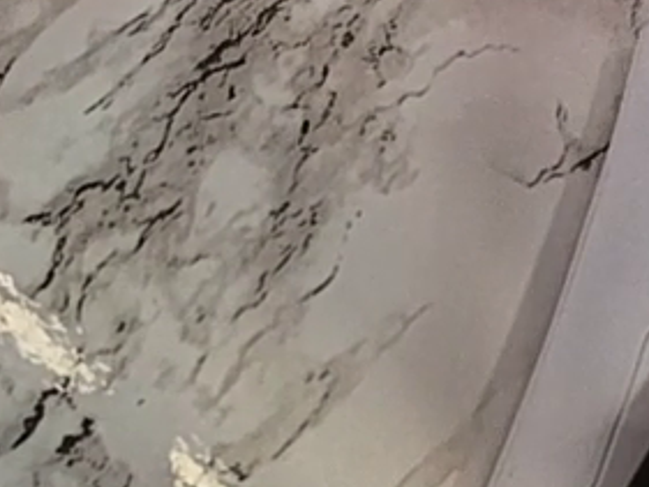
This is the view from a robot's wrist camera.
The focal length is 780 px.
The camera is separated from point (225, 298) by 12 cm.
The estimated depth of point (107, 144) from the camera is 12 cm.
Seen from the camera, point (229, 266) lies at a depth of 12 cm.
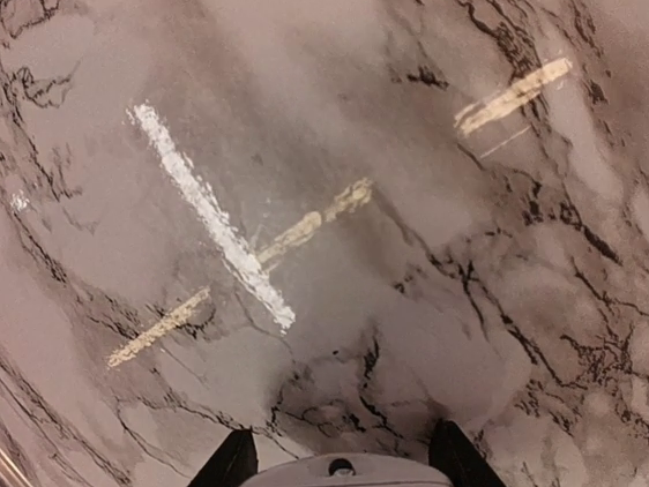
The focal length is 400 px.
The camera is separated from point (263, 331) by 10 cm.
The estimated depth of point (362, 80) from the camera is 7 cm.
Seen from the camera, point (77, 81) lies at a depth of 9 cm.
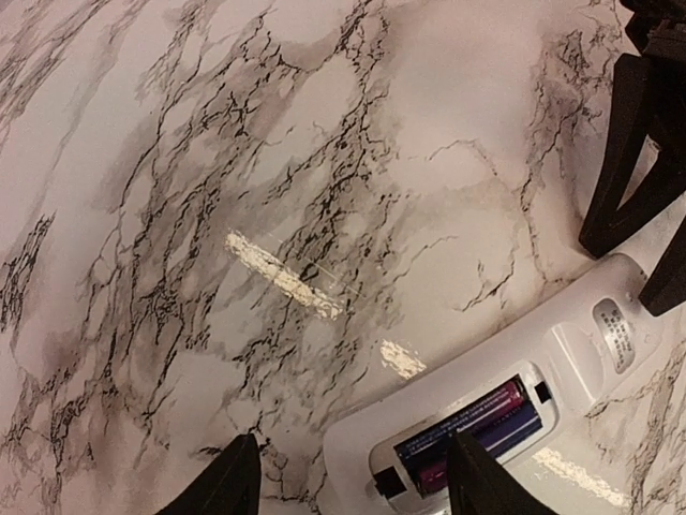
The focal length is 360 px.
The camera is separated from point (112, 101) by 15 cm.
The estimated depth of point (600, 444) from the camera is 11 cm.
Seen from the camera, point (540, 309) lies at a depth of 12 cm.
